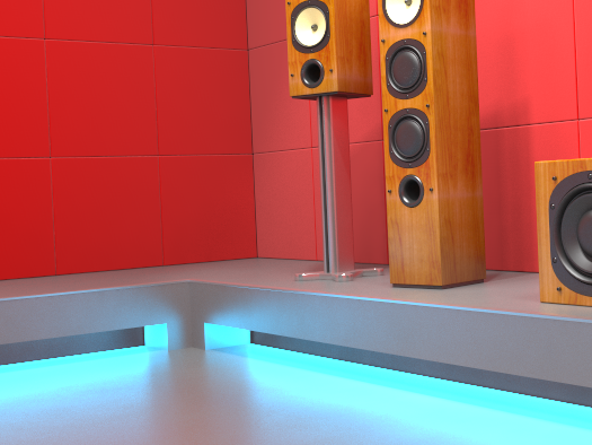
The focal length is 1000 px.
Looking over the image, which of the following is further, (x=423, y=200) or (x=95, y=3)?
(x=95, y=3)

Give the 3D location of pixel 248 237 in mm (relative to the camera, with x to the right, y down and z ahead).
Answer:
(-226, 73, 4818)

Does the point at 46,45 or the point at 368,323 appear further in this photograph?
the point at 46,45

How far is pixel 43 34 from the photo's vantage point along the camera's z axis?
425 cm

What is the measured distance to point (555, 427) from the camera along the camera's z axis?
7.41 ft

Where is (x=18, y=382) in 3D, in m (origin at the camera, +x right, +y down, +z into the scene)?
(-0.87, 0.50, 3.20)

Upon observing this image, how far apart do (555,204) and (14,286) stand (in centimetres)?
221

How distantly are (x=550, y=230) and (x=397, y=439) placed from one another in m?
0.67

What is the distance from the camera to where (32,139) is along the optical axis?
4228mm

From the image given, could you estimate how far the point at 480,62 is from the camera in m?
3.52

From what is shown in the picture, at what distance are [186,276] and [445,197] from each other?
52.2 inches

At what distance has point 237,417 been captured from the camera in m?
2.54

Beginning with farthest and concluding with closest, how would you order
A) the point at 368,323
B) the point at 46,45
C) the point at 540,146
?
the point at 46,45, the point at 540,146, the point at 368,323

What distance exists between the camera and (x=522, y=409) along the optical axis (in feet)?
8.06

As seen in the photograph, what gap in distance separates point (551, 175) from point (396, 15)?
2.74ft

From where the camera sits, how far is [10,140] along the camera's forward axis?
4.18 m

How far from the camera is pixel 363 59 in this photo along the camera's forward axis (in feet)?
11.5

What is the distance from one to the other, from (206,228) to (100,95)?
784mm

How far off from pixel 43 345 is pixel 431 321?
1632 millimetres

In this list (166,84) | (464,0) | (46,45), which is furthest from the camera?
(166,84)

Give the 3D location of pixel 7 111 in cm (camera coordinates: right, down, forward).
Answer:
(-119, -46, 417)

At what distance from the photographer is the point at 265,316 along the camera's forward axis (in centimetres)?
331

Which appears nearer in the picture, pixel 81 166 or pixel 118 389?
pixel 118 389
